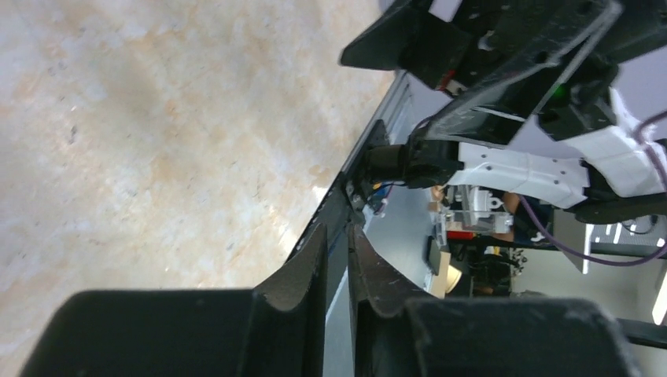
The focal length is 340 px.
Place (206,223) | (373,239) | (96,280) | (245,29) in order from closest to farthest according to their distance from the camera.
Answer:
1. (96,280)
2. (206,223)
3. (245,29)
4. (373,239)

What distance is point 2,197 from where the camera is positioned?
7.08 inches

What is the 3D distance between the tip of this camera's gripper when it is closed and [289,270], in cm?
5.7

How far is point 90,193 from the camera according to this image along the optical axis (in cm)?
21.6

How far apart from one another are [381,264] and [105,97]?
0.224 meters

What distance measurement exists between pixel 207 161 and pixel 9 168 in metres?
0.133

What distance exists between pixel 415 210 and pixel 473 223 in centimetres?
36.2

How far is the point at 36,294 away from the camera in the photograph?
192mm

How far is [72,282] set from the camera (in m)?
0.208

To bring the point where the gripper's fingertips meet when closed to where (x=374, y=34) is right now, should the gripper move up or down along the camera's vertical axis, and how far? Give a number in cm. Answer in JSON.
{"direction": "up", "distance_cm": 13.4}

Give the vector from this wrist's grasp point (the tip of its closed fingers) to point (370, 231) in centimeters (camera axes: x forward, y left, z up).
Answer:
(45.2, -5.5, -5.6)

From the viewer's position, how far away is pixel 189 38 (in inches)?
11.06

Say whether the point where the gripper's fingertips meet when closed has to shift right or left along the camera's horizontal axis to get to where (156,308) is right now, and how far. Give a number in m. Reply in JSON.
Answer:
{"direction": "left", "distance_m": 0.018}

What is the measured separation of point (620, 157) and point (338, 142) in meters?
0.352

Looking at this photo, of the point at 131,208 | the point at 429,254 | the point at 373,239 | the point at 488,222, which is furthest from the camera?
the point at 488,222

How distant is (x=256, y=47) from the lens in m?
0.351

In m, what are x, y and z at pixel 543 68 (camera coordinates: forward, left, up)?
(0.214, -0.130, 0.076)

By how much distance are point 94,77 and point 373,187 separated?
1.443 ft

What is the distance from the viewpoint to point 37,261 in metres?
0.193

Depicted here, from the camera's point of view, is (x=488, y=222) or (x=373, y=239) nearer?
(x=373, y=239)

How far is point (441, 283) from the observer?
268.4 centimetres

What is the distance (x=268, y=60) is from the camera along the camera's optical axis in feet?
1.209

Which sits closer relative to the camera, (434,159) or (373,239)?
(434,159)

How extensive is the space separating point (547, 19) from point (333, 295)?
402 mm

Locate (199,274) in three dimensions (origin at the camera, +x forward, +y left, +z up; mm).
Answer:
(291, 120, -74)

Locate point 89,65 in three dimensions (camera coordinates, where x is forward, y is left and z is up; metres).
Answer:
(0.215, 0.160, 0.079)

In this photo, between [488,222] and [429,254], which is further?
[488,222]
